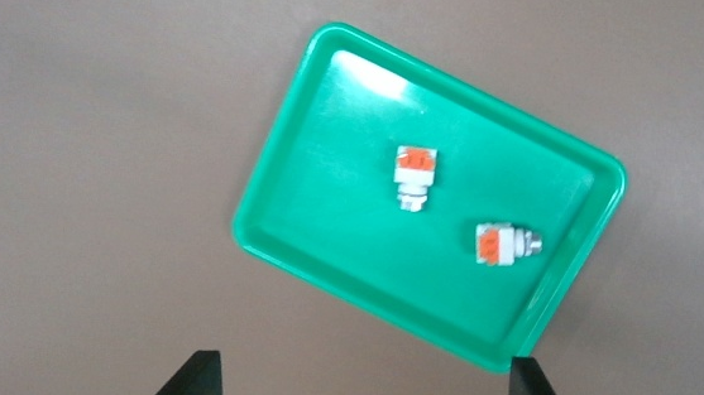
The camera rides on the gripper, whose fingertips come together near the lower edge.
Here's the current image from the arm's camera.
Question: Robot, how far are your fingertips from the green tray at (319,213)?
[a] 123.1 centimetres [b] 67.5 centimetres [c] 37.0 centimetres
Answer: [c] 37.0 centimetres

